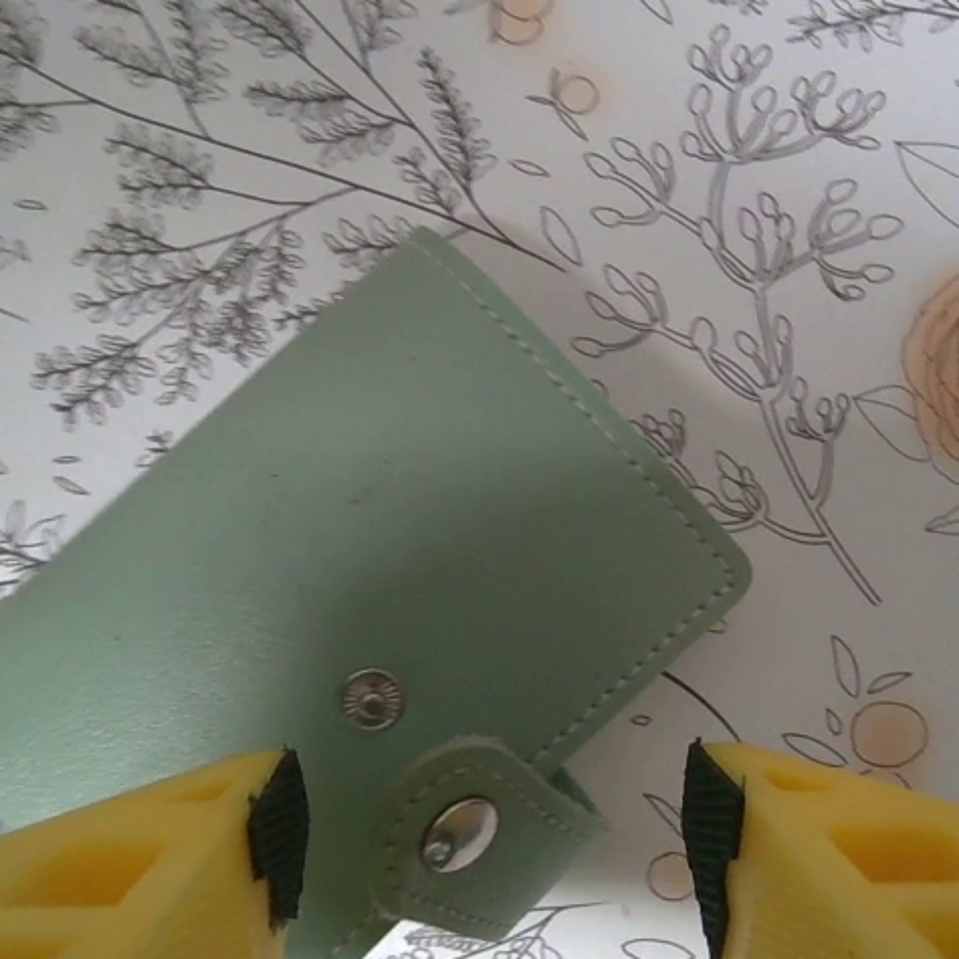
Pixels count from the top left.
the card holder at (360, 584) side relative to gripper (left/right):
left
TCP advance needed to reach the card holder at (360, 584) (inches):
1
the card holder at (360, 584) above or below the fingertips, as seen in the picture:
above
